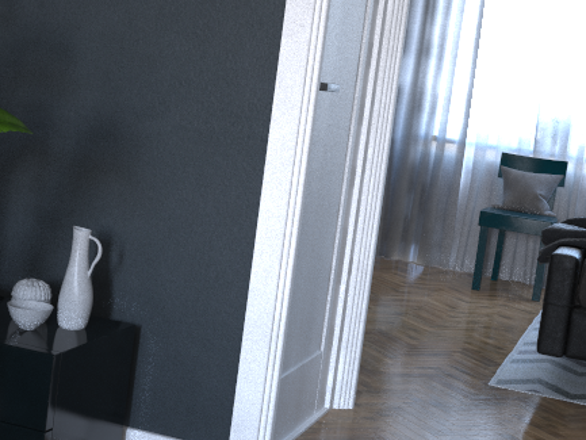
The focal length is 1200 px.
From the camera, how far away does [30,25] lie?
3.41 m

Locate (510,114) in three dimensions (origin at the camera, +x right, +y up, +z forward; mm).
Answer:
(1357, 660, 7495)

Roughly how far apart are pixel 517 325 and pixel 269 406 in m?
3.12

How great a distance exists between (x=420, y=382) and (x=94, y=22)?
2085 mm

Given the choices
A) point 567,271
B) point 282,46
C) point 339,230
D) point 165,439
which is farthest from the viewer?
point 567,271

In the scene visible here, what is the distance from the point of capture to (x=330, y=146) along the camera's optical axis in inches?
146

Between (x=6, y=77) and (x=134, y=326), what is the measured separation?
82cm

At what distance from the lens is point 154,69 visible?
331 cm

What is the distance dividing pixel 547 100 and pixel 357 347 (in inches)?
145

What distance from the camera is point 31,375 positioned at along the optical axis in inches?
114

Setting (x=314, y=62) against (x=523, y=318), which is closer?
(x=314, y=62)

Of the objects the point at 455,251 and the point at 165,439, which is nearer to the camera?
the point at 165,439

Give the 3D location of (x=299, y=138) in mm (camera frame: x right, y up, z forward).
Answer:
(18, 215, 3171)

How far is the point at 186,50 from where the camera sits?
3272mm

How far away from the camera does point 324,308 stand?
395 centimetres

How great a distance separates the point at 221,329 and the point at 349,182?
2.88 ft

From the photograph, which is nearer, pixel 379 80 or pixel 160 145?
pixel 160 145

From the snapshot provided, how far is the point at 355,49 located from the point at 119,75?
2.74 feet

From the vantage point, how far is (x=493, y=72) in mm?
7489

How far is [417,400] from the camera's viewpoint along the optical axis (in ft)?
14.6

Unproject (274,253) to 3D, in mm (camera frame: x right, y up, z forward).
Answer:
(-51, -89, 3201)

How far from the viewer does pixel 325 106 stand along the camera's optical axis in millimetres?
3585

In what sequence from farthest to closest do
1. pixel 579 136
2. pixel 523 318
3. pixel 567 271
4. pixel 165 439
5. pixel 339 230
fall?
1. pixel 579 136
2. pixel 523 318
3. pixel 567 271
4. pixel 339 230
5. pixel 165 439
